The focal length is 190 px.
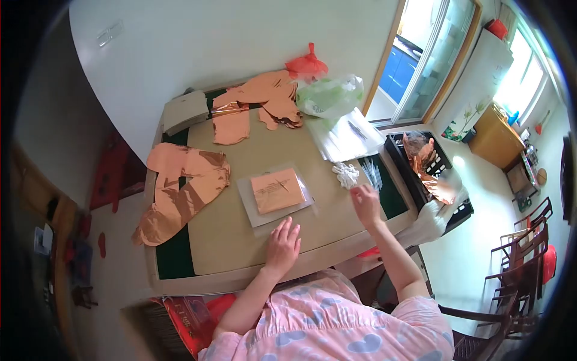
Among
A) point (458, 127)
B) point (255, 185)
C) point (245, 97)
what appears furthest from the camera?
point (458, 127)

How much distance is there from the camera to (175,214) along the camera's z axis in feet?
1.57

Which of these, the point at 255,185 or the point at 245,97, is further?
the point at 245,97

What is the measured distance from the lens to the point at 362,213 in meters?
0.45

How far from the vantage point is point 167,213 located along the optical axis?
47.7 cm

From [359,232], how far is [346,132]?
38.8 cm

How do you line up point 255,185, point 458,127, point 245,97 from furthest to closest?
point 458,127, point 245,97, point 255,185

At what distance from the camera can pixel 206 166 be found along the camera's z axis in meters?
0.56

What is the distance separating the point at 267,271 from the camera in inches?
15.31

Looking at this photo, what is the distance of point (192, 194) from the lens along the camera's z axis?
1.690 ft

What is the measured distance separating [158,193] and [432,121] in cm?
306.1

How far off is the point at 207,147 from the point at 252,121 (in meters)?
0.20

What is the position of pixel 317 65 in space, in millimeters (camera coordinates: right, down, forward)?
(133, -632, 880)

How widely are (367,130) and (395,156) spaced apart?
0.16 metres

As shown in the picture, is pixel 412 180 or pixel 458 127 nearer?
pixel 412 180

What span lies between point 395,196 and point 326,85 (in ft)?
1.60

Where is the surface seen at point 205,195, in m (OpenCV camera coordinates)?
(-0.266, 0.049, 0.517)

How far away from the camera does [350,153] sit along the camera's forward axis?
0.62m

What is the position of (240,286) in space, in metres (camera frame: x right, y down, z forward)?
(-0.133, 0.269, 0.395)

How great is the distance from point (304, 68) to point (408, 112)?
172.9 centimetres

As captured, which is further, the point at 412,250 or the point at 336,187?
the point at 412,250

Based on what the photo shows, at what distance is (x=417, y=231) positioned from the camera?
545 mm

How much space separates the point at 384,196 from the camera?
1.868 ft
